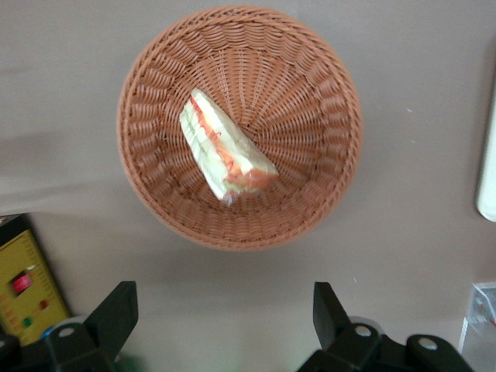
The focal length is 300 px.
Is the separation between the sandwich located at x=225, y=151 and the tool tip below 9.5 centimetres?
No.
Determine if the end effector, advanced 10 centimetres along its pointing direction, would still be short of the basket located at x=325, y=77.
Yes.
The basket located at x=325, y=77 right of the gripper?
Yes.
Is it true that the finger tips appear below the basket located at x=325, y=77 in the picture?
Yes.
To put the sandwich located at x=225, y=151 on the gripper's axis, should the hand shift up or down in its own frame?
Up.
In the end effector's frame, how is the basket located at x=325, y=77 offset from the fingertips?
10.1 centimetres right, then 15.0 centimetres up, then 21.2 centimetres forward.
